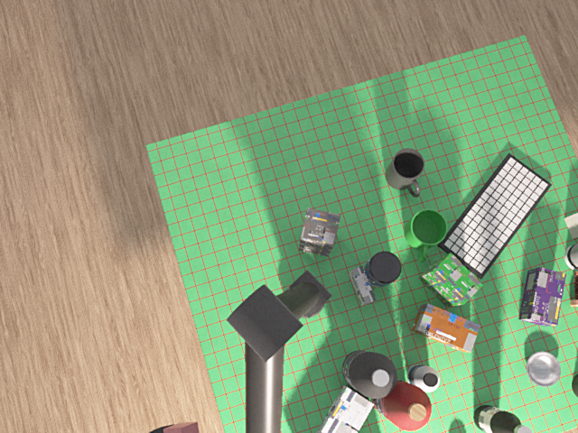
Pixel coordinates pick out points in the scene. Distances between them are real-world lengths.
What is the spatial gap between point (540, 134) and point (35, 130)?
1756 mm

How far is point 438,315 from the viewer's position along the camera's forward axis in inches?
53.67

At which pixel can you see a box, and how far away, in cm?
(445, 327), 135.8 cm

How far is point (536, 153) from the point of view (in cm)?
151.8

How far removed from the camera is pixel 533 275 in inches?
55.72

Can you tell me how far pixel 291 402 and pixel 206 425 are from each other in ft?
2.525

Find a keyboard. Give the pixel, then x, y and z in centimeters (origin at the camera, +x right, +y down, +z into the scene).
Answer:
[495,216], at (50.6, -0.1, 147.2)

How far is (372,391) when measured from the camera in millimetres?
1154

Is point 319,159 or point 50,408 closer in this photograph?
point 319,159

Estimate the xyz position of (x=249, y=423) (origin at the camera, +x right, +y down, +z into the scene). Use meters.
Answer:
(-0.057, 0.302, 0.875)

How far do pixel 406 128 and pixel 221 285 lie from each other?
611 millimetres

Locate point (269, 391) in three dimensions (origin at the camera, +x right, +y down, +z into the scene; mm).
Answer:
(-27, 243, 830)

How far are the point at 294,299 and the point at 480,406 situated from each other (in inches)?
27.70

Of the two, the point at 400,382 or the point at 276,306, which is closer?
the point at 276,306

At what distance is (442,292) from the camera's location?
137.4cm

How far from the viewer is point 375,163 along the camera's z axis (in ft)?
4.958

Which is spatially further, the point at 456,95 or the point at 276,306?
the point at 456,95

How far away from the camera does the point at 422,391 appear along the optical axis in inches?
46.04

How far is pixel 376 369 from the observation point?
1133mm
